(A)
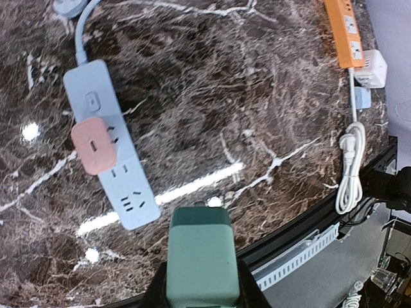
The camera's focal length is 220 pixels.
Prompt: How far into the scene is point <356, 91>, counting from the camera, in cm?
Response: Close to 33 centimetres.

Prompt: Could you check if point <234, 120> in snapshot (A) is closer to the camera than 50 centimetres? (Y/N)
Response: Y

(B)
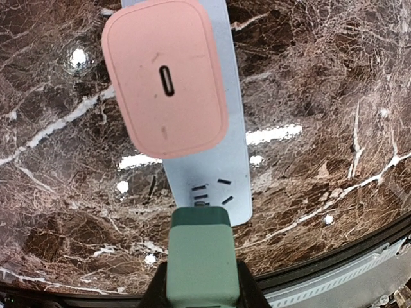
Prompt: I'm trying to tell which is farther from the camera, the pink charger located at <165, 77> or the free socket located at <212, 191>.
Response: The free socket is the more distant one.

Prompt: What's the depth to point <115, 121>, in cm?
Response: Its depth is about 12 centimetres.

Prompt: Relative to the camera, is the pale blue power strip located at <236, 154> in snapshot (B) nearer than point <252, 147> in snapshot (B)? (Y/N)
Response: Y

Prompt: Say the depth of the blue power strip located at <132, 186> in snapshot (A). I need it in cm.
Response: 21 centimetres.

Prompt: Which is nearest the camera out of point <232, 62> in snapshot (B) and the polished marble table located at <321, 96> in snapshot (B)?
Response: It looks like point <232, 62> in snapshot (B) is nearer.

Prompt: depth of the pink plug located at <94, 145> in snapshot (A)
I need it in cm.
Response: About 15 centimetres.

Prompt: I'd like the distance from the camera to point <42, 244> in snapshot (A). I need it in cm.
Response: That's 21 centimetres.

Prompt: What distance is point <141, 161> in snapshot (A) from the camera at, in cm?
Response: About 24 centimetres from the camera.

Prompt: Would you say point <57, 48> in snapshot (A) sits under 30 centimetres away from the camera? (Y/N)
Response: Y

